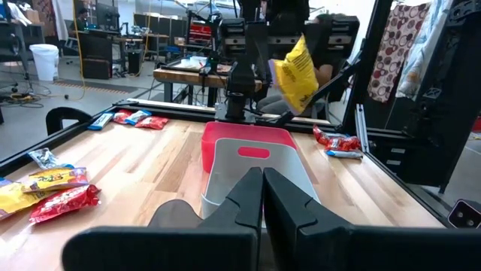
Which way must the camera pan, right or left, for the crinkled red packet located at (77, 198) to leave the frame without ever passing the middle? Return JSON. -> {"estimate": "right"}
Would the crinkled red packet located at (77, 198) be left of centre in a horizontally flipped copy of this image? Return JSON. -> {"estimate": "no"}
